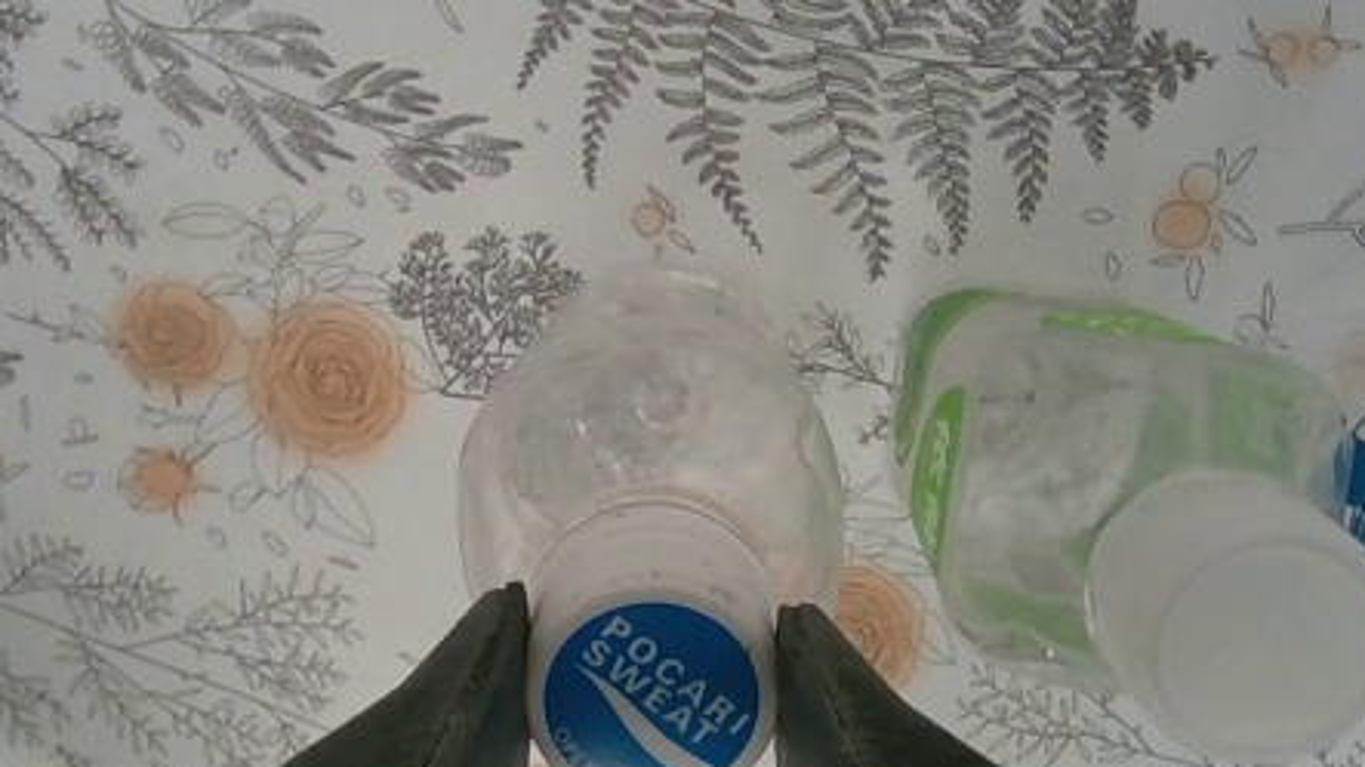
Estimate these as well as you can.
**If a tape measure were stretched from the bottle cap @ (651, 697) to the green-tinted bottle @ (1021, 469), which way would it unroll in the image, left or right?**
right

**Would a robot be mistaken if it reported that the colourless bottle @ (651, 432) appears left of the plain white cap @ (1237, 620) in the camera image?**
no

**If this photo were rotated 90 degrees clockwise, would the plain white cap @ (1237, 620) be below or above the colourless bottle @ (651, 432)?**
below

**If the bottle cap @ (651, 697) were moved slightly leftward in the frame, would it get farther from the green-tinted bottle @ (1021, 469) in the image?**
yes

**In a camera frame with z pointing forward, is the z-offset from the bottle cap @ (651, 697) to the green-tinted bottle @ (1021, 469) positive or negative?**
positive

**Treating the image as a 2D array with row 0 at the bottom, is the plain white cap @ (1237, 620) in a higher-numbered row than the colourless bottle @ (651, 432)?**
no

